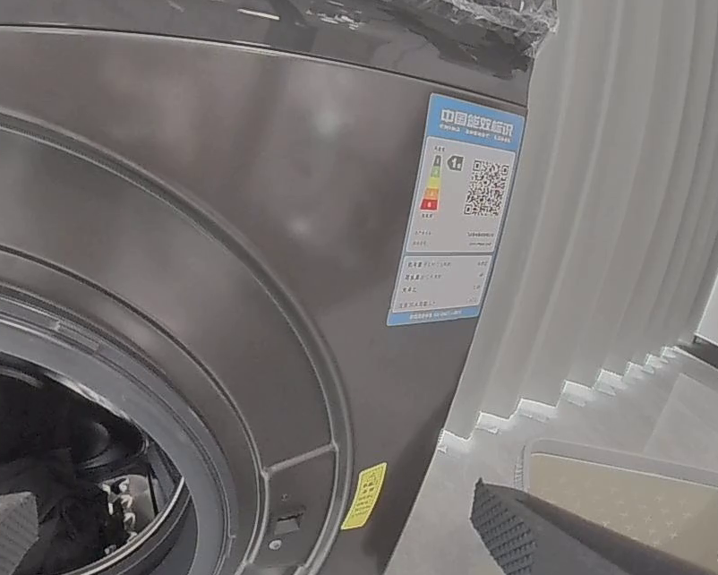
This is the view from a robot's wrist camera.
distance from the surface at (628, 440) to the surface at (428, 384)? Give it in cm.
~134.9 cm

What depth does the camera see the surface at (237, 522) at? Give it in cm.
~24.7 cm

Estimate the camera's range to the surface at (557, 419). Give it in cm.
~135.3 cm

Which is the more faraway one, the surface at (223, 96) or the surface at (628, 440)?
the surface at (628, 440)

How distant is the surface at (445, 35) from the surface at (237, 522)? Give it in cm.
~27.2 cm

How far does the camera sit from the surface at (506, 422)? Give it in cm.
~129.1 cm

